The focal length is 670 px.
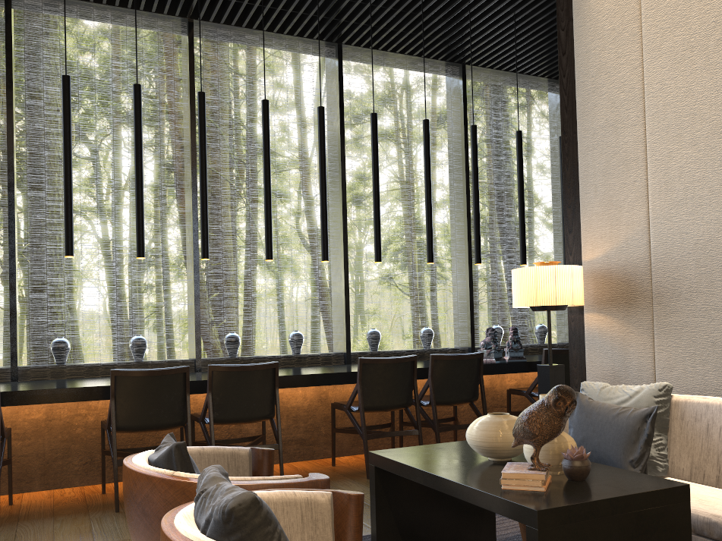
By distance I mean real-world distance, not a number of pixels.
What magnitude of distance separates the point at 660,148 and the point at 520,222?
2993 millimetres

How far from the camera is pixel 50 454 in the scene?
4.45 meters

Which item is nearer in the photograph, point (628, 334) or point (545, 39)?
point (628, 334)

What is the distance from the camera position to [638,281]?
343 cm

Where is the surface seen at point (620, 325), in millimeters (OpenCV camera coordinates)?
(1366, 292, 3522)

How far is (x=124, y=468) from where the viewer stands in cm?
213

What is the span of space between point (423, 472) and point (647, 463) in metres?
1.15

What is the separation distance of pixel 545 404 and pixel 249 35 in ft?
18.5

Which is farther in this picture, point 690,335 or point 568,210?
point 568,210

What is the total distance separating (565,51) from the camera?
3.96 metres

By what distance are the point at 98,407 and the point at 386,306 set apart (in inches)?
674

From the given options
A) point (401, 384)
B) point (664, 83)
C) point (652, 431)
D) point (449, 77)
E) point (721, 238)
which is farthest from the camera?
point (449, 77)

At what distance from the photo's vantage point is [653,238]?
335 centimetres

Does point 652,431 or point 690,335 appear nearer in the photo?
point 652,431

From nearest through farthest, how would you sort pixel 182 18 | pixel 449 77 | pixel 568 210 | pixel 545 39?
1. pixel 568 210
2. pixel 182 18
3. pixel 545 39
4. pixel 449 77

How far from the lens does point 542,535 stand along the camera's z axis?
1.74m

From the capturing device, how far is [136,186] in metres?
4.89

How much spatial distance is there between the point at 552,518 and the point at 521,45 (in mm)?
6285

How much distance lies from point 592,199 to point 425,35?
3.76 meters

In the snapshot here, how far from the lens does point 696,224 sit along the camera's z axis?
3.13m

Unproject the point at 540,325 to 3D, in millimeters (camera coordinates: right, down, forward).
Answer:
(2100, 643, 7847)

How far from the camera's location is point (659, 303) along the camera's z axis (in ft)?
10.8

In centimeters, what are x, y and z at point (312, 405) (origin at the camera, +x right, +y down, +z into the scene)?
(-38, 107, 526)
